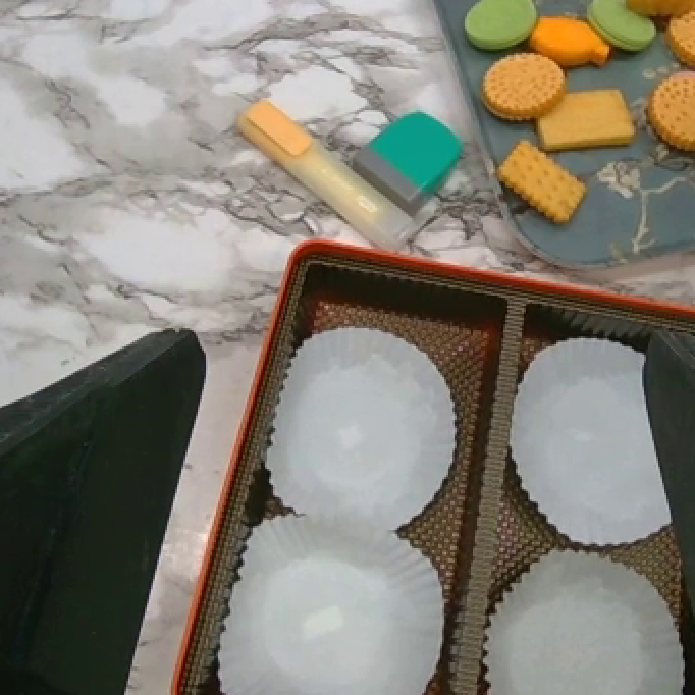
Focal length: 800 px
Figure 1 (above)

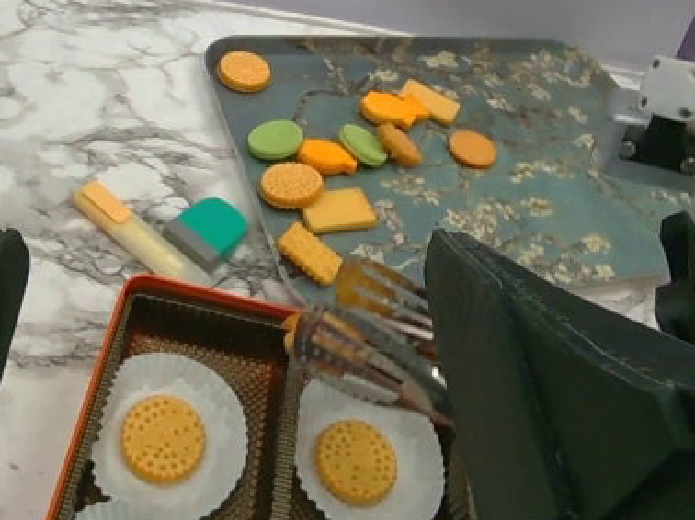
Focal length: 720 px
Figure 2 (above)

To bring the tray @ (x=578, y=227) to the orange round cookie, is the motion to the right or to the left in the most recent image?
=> Left
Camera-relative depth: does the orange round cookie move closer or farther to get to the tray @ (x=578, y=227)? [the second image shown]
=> Farther
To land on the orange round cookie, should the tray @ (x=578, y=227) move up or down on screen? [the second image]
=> Down
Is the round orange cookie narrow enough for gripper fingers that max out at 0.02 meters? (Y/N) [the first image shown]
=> N
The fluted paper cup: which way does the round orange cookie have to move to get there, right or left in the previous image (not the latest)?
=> Left
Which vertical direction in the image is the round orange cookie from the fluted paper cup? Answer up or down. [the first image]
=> Up
